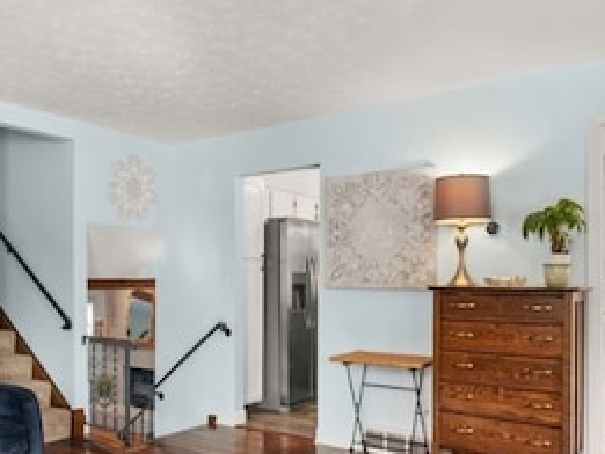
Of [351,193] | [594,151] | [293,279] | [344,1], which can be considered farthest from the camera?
[293,279]

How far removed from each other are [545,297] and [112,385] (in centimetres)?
321

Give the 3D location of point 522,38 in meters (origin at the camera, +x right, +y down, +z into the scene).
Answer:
(1.13, -0.97, 3.48)

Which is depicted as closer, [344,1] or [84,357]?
[344,1]

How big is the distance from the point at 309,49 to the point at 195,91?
0.97 metres

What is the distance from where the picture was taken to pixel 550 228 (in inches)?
145

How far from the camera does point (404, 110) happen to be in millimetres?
4548

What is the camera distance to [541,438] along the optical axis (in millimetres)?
3419

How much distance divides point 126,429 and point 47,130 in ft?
7.81

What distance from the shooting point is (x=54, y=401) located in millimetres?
4677

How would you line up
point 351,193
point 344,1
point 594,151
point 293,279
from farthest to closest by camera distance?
1. point 293,279
2. point 351,193
3. point 594,151
4. point 344,1

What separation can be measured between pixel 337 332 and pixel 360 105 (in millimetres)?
1710

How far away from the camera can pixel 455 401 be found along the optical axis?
369 cm

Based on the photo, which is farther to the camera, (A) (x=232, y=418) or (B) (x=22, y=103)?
(A) (x=232, y=418)

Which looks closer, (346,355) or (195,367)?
(346,355)

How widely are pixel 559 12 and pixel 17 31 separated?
8.71 ft

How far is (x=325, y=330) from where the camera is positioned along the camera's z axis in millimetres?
4733

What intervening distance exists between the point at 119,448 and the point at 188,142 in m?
2.75

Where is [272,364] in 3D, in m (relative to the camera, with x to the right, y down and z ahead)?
(-0.33, 1.40, 5.97)

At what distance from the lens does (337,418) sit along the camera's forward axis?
464 centimetres

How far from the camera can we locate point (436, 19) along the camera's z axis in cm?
317

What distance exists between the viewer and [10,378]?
4594mm

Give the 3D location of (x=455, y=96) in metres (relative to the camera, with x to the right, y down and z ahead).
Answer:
(0.99, -0.85, 4.34)
